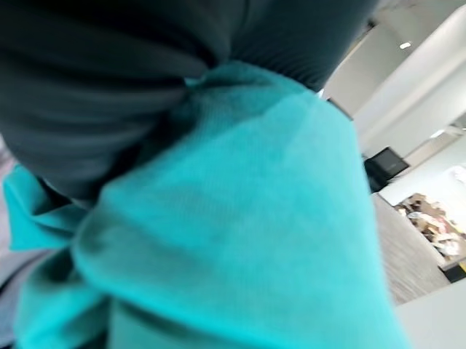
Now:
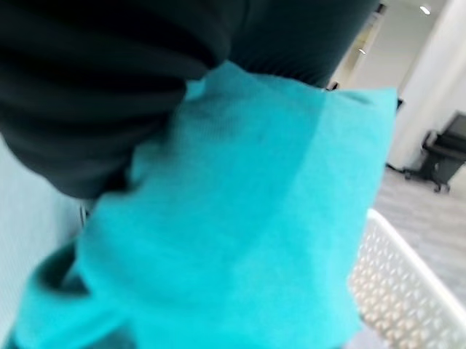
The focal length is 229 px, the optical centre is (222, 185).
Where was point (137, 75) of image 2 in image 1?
on the gripper
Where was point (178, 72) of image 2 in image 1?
on the gripper
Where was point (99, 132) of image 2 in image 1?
on the gripper
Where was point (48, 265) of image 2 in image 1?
on the gripper
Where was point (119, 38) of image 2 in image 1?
on the gripper
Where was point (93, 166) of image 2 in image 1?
on the gripper
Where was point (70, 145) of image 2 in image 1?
on the gripper
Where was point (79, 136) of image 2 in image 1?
on the gripper
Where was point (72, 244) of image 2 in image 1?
on the gripper
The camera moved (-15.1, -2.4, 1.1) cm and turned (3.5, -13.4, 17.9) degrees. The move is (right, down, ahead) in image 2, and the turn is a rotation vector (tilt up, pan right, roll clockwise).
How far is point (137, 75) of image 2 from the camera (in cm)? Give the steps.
Match in image 1: it moves with the camera, so can't triangulate
Depth by eye ≈ 6.0 cm
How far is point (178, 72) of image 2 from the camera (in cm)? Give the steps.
Match in image 1: it moves with the camera, so can't triangulate
Depth by eye ≈ 6.4 cm
